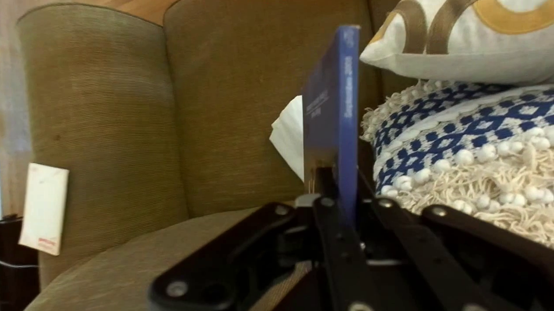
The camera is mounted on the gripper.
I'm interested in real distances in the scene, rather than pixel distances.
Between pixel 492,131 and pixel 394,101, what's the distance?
26.0 cm
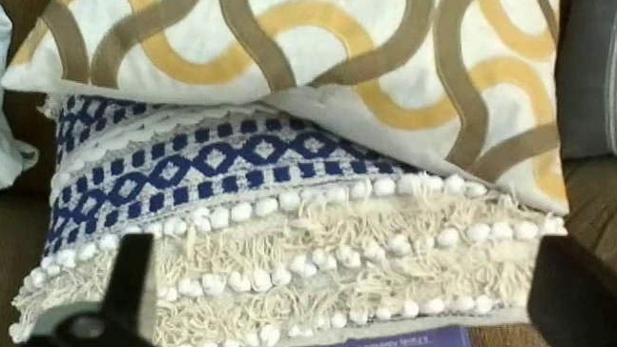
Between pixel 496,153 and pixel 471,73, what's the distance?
6.6 cm
